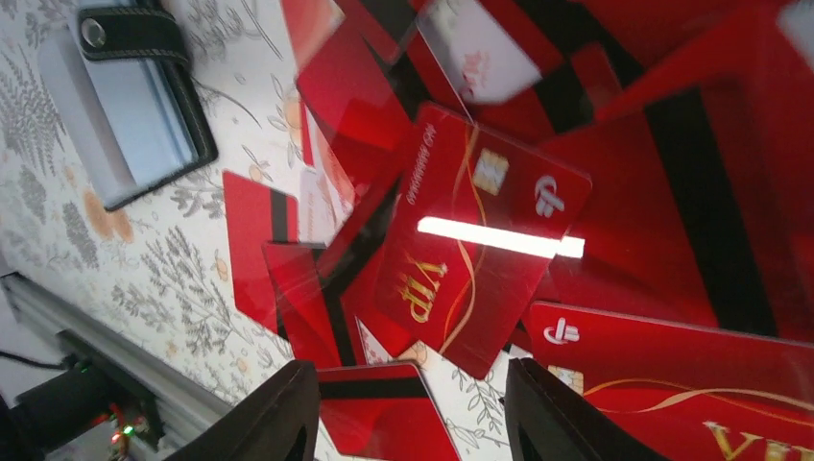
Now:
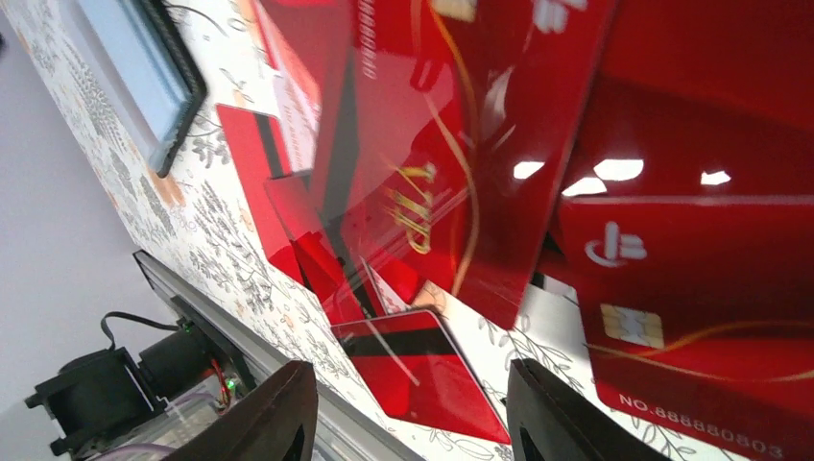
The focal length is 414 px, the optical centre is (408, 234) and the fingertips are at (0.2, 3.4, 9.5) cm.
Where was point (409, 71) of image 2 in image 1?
[443, 208]
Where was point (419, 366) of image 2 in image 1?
[389, 408]
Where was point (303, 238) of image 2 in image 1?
[294, 295]
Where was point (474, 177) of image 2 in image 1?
[476, 279]
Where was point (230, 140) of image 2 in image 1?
[230, 202]
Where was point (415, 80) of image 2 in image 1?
[447, 214]
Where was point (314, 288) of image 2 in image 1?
[289, 337]
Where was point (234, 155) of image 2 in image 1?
[230, 214]
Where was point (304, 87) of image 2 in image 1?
[339, 188]
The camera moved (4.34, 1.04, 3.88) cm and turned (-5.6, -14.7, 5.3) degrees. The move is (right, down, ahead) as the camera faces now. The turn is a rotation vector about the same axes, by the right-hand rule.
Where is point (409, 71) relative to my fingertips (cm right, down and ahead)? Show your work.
Same point in image 1: (443, 208)
Lens distortion: small
Without the rotation = (443, 208) rotated by (5.6, 14.7, -5.3) degrees = (551, 156)
Shift in x = 551 - 409 = 142 px
Pixels from centre = 551 - 408 = 143 px
Depth = (focal length * move right - pixels from centre * move ahead) / shift = (414 * 4.34 - 143 * 3.88) / 142 = (1796.76 - 554.84) / 142 = 1241.92 / 142 = 8.7 cm
Right of the camera = (x - centre x) * depth / focal length = (409 - 408) * 8.7 / 414 = 0.0 cm
Down from the camera = (y - centre y) * depth / focal length = (71 - 234) * 8.7 / 414 = -3.4 cm
From the fingertips = (right, down, depth) - fingertips = (0.0, -3.4, 8.7) - (0.2, 3.4, 9.5) = (-0.2, -6.8, -0.8) cm
Between the fingers? no
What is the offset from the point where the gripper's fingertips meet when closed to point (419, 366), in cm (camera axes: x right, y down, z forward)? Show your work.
Same point in image 1: (389, 408)
Lens distortion: small
Without the rotation = (389, 408) rotated by (5.6, 14.7, -5.3) degrees = (510, 362)
Shift in x = 510 - 419 = 91 px
Pixels from centre = 510 - 408 = 102 px
Depth = (focal length * move right - pixels from centre * move ahead) / shift = (414 * 4.34 - 102 * 3.88) / 91 = (1796.76 - 395.76) / 91 = 1401 / 91 = 15.4 cm
Right of the camera = (x - centre x) * depth / focal length = (419 - 408) * 15.4 / 414 = 0.4 cm
Down from the camera = (y - centre y) * depth / focal length = (366 - 234) * 15.4 / 414 = 4.9 cm
From the fingertips = (right, down, depth) - fingertips = (0.4, 4.9, 15.4) - (0.2, 3.4, 9.5) = (0.2, 1.5, 5.9) cm
Between the fingers? no
